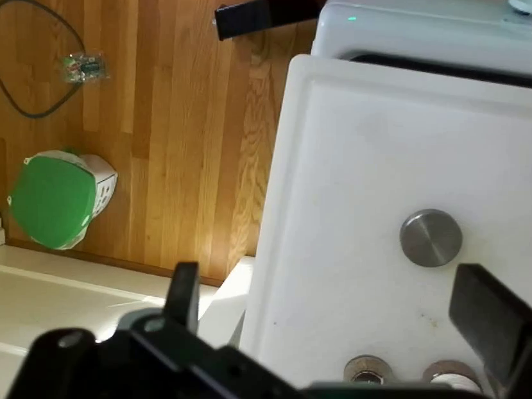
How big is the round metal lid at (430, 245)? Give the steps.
Physical size ≈ 4.6 cm
Edge pixels: (430, 208), (430, 267)
Size in the image = 267 - 208 = 59 px
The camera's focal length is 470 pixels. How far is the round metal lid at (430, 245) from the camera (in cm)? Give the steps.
Depth = focal length * physical size / size in the image = 470 * 4.6 / 59 = 36.6 cm
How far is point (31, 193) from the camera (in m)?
1.345
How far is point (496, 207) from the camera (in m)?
0.354
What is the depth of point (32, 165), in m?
1.318
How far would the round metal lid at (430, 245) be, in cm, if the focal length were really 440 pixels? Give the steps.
Depth = focal length * physical size / size in the image = 440 * 4.6 / 59 = 34.3 cm
